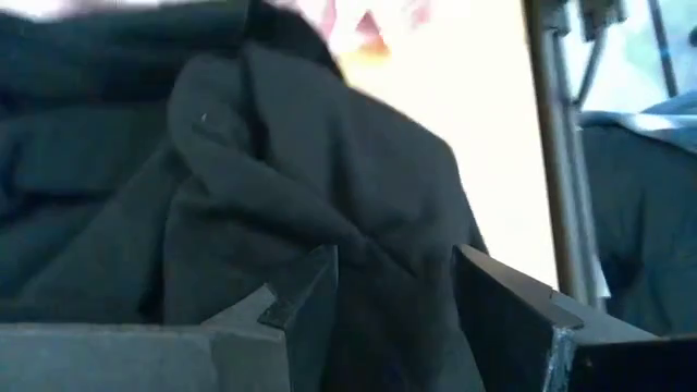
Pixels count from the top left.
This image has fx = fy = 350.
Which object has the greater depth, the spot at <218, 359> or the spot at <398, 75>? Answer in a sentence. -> Between the spot at <218, 359> and the spot at <398, 75>, the object deeper in the scene is the spot at <398, 75>.
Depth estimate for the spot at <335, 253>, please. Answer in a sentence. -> The distance from the camera to the spot at <335, 253> is 10.1 cm.
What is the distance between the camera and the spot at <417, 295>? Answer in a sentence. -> The camera sees the spot at <417, 295> at a depth of 10.3 cm.
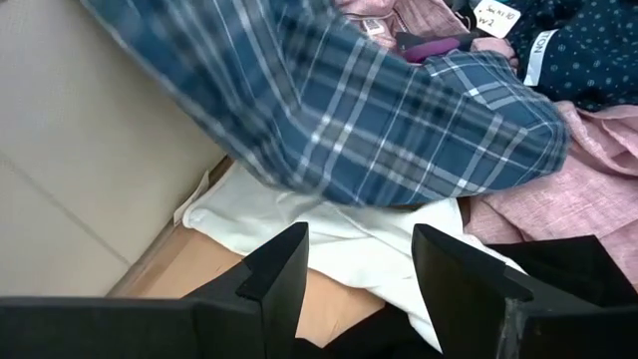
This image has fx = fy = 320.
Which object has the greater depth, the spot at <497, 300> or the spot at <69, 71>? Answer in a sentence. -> Between the spot at <497, 300> and the spot at <69, 71>, the object deeper in the scene is the spot at <69, 71>.
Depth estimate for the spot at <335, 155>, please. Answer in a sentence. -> The distance from the camera to the spot at <335, 155> is 23.3 cm.
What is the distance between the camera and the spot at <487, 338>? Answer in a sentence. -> The camera sees the spot at <487, 338> at a depth of 6.4 cm.
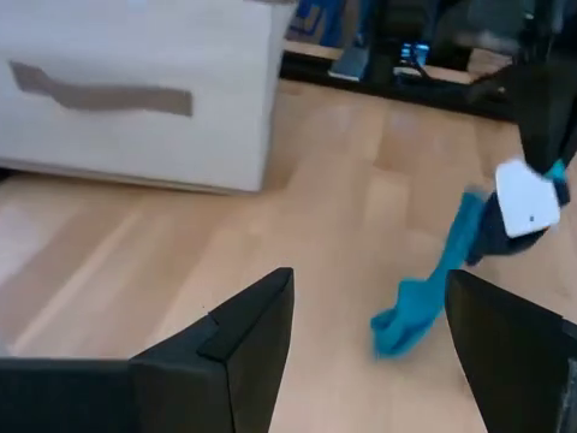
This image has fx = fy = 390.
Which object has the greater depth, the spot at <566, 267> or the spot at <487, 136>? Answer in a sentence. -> Between the spot at <566, 267> and the spot at <487, 136>, the object deeper in the scene is the spot at <487, 136>.
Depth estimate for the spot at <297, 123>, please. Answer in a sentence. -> The distance from the camera to the spot at <297, 123> is 57.5 cm.
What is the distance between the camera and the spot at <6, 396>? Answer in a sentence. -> The camera sees the spot at <6, 396> at a depth of 3.8 cm.
